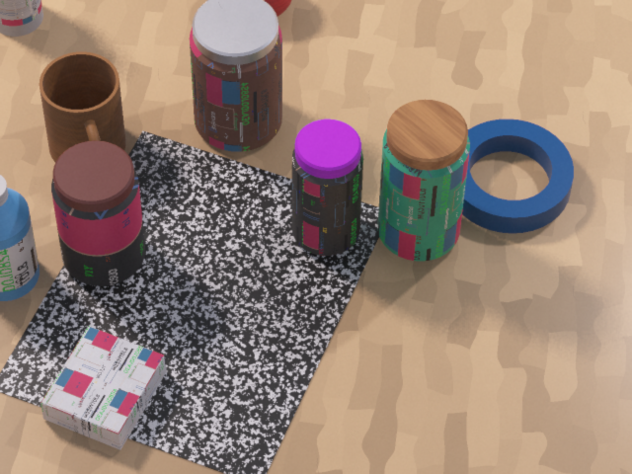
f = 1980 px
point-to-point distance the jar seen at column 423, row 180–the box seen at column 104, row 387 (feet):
1.1
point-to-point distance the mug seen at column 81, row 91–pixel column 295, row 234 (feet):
0.8
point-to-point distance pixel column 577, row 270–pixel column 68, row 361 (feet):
1.5
